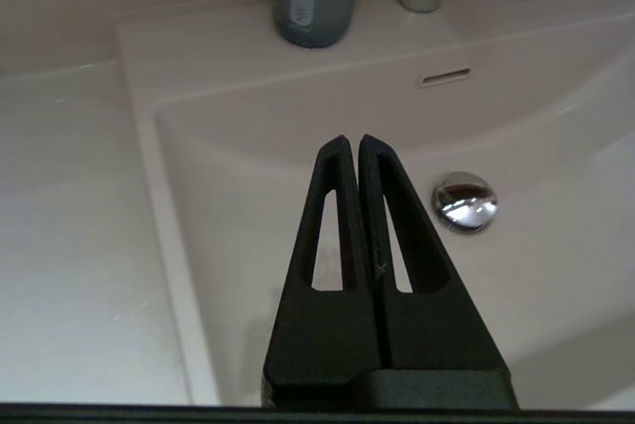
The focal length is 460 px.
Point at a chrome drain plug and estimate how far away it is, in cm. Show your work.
Location: (464, 200)
Opposite edges: (440, 182), (489, 224)
Apparent size = sqrt((489 - 440)^2 + (224 - 182)^2) = 65 px
Actual size ≈ 6.7 cm
Depth = focal length * actual size / apparent size = 460 * 6.7 / 65 = 47.4 cm
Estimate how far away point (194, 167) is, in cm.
41.9
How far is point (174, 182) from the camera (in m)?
0.363
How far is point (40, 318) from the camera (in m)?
0.330
